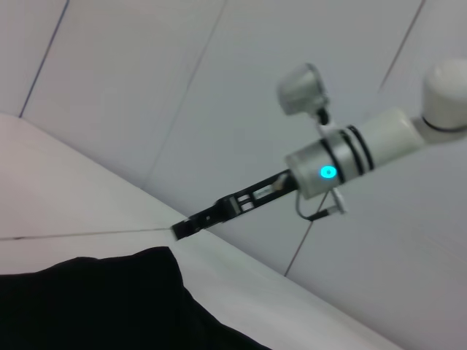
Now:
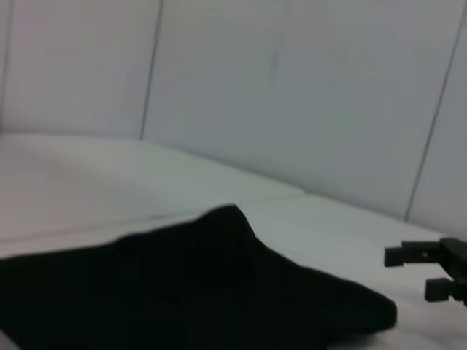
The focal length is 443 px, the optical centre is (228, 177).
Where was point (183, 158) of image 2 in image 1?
[65, 154]
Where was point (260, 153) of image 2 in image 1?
[155, 169]
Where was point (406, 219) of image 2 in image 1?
[285, 275]
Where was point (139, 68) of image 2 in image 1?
[36, 38]
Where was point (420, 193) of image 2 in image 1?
[304, 251]
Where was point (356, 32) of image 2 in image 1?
[280, 76]
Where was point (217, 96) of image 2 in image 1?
[120, 95]
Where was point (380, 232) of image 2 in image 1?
[262, 289]
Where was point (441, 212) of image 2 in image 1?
[319, 274]
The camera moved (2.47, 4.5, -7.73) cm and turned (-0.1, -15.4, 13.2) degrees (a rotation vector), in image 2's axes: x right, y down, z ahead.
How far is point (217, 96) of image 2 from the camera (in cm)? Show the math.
Match in image 1: (120, 95)
Lens distortion: small
Without the rotation = (120, 95) rotated by (0.1, 15.4, -13.2) degrees = (225, 109)
Parallax in y = 109 - 96 = 13 px
Pixels from centre = 109 - 177 = -68 px
Depth = (focal length * move down - pixels from centre * move ahead) / parallax = (443 * 4.5 - (-68) * (-7.73)) / 13 = (1993.5 - 525.64) / 13 = 1467.86 / 13 = 112.9 cm
